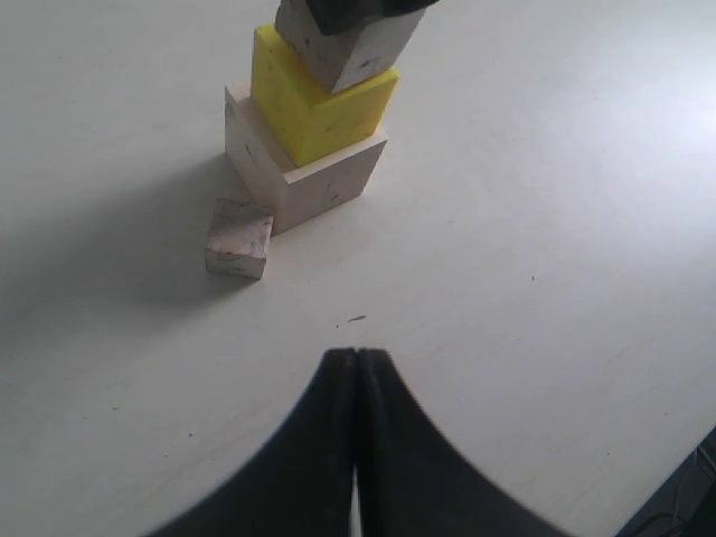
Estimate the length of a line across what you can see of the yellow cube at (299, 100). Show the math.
Actual span ~ 8.2 cm
Endpoints: (252, 83), (376, 128)
Span in the image = sqrt((376 - 252)**2 + (128 - 83)**2) = 132 px
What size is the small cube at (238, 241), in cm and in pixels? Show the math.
Actual span ~ 5.1 cm
Endpoints: (233, 274), (245, 203)
Span in the image = sqrt((245 - 233)**2 + (274 - 203)**2) = 72 px
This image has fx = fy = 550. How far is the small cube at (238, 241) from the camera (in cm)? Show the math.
Depth = focal length * actual span / span in the image = 550 * 5.1 / 72 = 39.0 cm
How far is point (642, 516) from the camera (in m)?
0.38
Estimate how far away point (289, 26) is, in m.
0.29
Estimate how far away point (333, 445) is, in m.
0.08
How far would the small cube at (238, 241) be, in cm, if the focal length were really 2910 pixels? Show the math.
Depth = focal length * actual span / span in the image = 2910 * 5.1 / 72 = 206.1 cm
